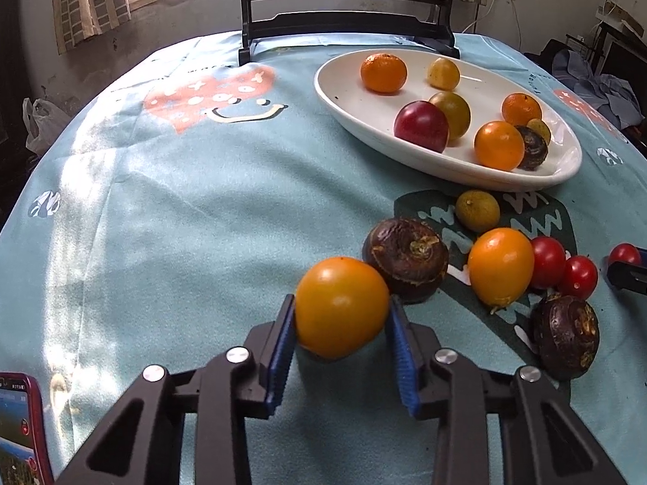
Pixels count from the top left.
(1) What width must the gripper clear to close on the large orange @ (341,302)?
Solution: About 35 millimeters.
(2) For the large orange @ (341,302) and the white oval plate @ (370,116), which is farther from the camera?
Solution: The white oval plate.
(3) What depth does the camera see the dark fruit @ (406,251) at?
Solution: About 129 millimeters.
